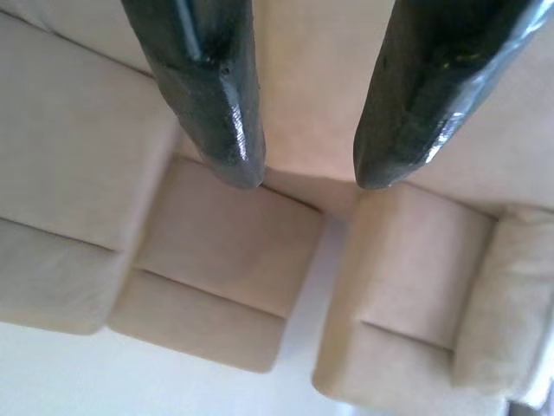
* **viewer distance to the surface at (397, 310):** 89 cm
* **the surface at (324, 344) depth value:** 94 cm
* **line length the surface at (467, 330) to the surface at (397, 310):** 19 cm
